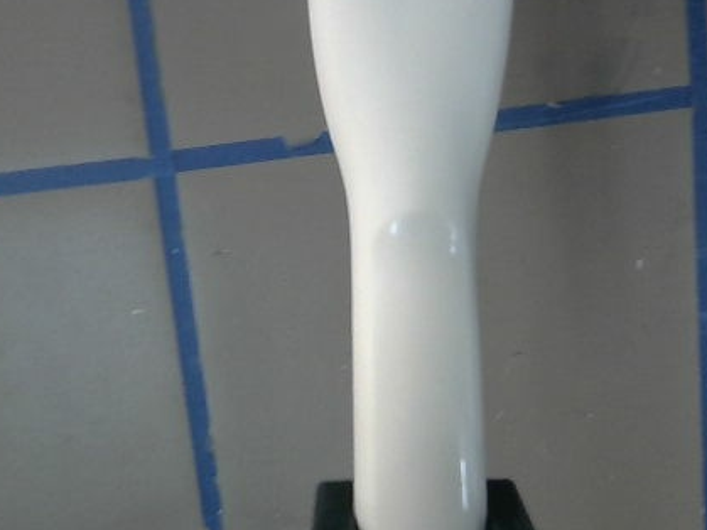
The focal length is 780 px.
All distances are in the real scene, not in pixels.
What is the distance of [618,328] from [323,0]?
26.6 cm

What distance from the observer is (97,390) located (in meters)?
0.361

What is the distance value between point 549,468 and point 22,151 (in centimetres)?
28.3

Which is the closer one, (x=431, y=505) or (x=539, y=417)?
(x=431, y=505)

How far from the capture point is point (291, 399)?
1.203ft

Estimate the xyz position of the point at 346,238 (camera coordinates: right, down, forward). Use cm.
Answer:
(-0.3, -1.2, 35.4)

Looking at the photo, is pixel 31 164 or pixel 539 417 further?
pixel 539 417

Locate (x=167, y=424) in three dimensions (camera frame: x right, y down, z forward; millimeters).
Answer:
(-86, 74, 366)

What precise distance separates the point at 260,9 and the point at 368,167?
21.0 centimetres

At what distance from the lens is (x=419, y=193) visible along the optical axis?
14.7 cm

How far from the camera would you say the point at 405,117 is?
0.147 metres

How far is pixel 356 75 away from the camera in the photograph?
0.488ft

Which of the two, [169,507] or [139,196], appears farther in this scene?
[169,507]

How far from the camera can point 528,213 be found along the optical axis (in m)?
0.357

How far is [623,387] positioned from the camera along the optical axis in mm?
375

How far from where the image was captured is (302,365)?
364 millimetres

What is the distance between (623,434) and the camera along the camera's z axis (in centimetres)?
37.9

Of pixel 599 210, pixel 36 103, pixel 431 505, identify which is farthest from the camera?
pixel 599 210

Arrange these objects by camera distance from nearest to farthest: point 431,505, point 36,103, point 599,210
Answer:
1. point 431,505
2. point 36,103
3. point 599,210

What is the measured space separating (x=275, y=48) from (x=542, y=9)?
0.118 meters

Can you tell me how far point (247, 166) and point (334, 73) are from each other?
19.9cm

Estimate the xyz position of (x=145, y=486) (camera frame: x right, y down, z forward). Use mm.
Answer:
(-98, 104, 371)
